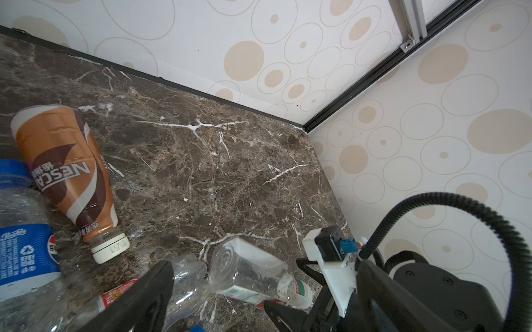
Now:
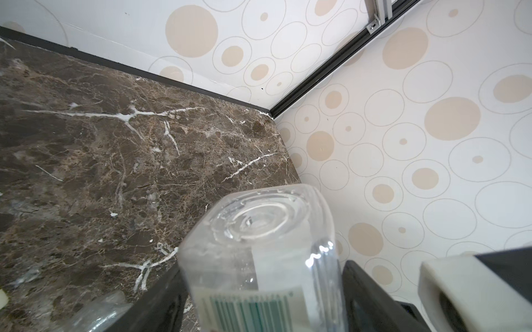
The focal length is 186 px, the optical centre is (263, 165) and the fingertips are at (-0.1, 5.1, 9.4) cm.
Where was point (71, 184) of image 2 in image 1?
[160, 174]
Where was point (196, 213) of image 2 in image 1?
[242, 208]
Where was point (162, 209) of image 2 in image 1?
[218, 200]
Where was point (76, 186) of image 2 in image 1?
[163, 175]
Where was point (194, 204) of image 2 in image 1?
[240, 200]
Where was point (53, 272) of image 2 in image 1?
[150, 234]
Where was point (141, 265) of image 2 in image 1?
[203, 241]
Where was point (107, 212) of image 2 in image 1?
[181, 197]
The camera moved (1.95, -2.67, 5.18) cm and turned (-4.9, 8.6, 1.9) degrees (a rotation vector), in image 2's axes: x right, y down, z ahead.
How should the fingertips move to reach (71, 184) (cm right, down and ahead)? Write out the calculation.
Match in image 1: (160, 174)
Lens distortion: small
Corrected for the turn = (160, 174) rotated by (4.9, -8.6, -1.9) degrees = (120, 162)
Disparity in x = 120 - 71 = 49 px
Pixels from centre = 120 - 263 = -143 px
Depth = (focal length * move right - pixels from centre * move ahead) / disparity = (186 * 1.95 - (-143) * 5.18) / 49 = (362.7 - (-740.74)) / 49 = 1103.44 / 49 = 22.5 cm
Right of the camera ≈ -23.3 cm
Down from the camera ≈ 2.1 cm
From the fingertips = (right, down, depth) - fingertips = (-23.3, 2.1, 22.5) - (-0.1, 5.1, 9.4) = (-23.2, -3.0, 13.1) cm
Would closing now pinch that exact spot? no
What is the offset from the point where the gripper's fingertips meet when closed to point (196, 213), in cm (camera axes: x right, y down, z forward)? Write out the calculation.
Match in image 1: (242, 208)
Lens distortion: small
Corrected for the turn = (242, 208) rotated by (4.9, -8.6, -1.9) degrees = (215, 194)
Disparity in x = 215 - 196 = 19 px
Pixels from centre = 215 - 263 = -48 px
Depth = (focal length * move right - pixels from centre * move ahead) / disparity = (186 * 1.95 - (-48) * 5.18) / 19 = (362.7 - (-248.64)) / 19 = 611.34 / 19 = 32.2 cm
Right of the camera ≈ -11.7 cm
Down from the camera ≈ 7.7 cm
From the fingertips = (right, down, depth) - fingertips = (-11.7, 7.7, 32.2) - (-0.1, 5.1, 9.4) = (-11.6, 2.6, 22.8) cm
Would closing now pinch that exact spot? no
